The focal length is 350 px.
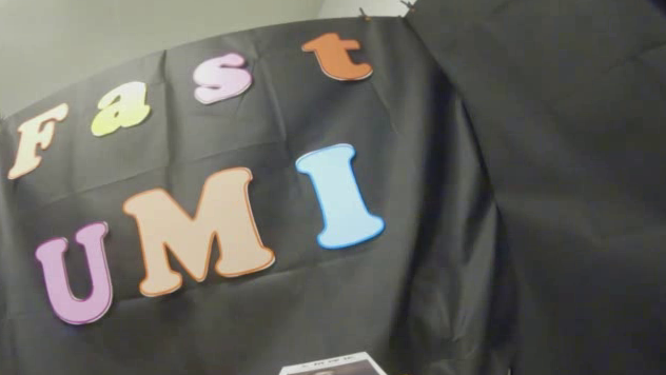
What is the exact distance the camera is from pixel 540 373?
27.37 inches

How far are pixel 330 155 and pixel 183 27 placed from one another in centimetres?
109.3

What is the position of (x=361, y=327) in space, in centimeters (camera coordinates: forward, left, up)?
(77.0, -7.9, -38.0)

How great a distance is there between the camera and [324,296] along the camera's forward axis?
82.1 centimetres

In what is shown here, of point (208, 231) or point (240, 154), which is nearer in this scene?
point (208, 231)

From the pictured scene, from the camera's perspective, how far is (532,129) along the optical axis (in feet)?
2.656

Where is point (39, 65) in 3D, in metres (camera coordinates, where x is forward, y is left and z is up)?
(1.225, 1.435, 0.904)

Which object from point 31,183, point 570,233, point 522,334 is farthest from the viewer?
point 31,183

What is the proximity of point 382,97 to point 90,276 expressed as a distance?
1.104m

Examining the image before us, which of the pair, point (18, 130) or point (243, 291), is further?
point (18, 130)

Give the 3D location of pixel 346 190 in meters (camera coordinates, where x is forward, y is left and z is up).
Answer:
(0.947, -0.036, -0.007)

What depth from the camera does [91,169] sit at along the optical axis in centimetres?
95.1

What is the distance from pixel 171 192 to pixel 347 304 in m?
0.617

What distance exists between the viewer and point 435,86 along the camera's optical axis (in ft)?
3.495

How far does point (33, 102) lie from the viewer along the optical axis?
1.104 m

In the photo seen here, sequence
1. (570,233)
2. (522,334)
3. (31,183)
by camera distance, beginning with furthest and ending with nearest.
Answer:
(31,183) > (522,334) > (570,233)

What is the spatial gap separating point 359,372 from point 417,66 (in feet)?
3.511

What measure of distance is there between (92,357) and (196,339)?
35.2 centimetres

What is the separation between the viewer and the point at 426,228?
879 millimetres

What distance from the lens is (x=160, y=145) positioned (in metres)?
0.995

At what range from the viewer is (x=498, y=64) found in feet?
2.930

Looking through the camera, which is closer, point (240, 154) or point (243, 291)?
point (243, 291)

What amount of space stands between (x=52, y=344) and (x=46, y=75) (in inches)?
56.59
